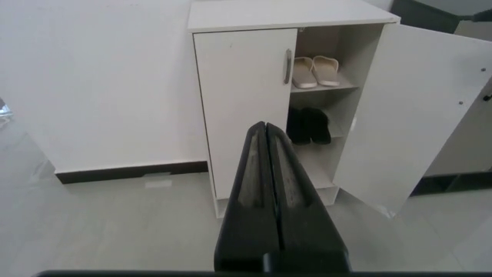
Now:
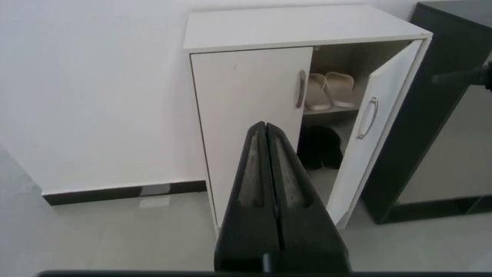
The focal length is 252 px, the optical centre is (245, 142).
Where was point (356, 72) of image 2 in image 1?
[341, 57]
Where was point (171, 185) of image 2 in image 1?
[173, 166]
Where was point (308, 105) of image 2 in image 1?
[296, 83]
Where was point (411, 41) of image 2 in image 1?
[383, 24]
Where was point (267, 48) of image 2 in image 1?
[258, 29]
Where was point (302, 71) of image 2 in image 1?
[289, 51]
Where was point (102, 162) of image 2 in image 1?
[111, 143]
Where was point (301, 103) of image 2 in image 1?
[289, 80]
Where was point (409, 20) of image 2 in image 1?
[388, 9]
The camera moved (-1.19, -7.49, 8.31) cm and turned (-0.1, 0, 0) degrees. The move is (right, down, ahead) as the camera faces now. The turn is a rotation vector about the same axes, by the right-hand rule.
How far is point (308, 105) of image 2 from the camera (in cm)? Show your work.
In image 1: (296, 83)
Lens distortion: small
With the camera's turn undone = (296, 83) rotated by (0.1, 0, 0) degrees = (296, 83)
Shift in y = 83 − 105 = -22 px
Pixels from centre = 83 − 142 = -59 px
Depth = (focal length × move down − pixels from centre × move ahead) ÷ shift = (252 × (-7.49) − (-59) × 8.31) ÷ (-22) = (-1887.48 − (-490.29)) ÷ (-22) = -1397.19 ÷ (-22) = 63.5 cm
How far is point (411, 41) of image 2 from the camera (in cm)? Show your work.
In image 1: (383, 24)
Lens distortion: small
With the camera's turn undone = (383, 24) rotated by (0.1, 0, 0) degrees = (383, 23)
Shift in x = 383 − 411 = -28 px
Pixels from centre = 383 − 245 = 138 px
Depth = (focal length × move right − pixels from centre × move ahead) ÷ shift = (252 × (-1.19) − 138 × 8.31) ÷ (-28) = (-299.88 − 1146.78) ÷ (-28) = -1446.66 ÷ (-28) = 51.7 cm
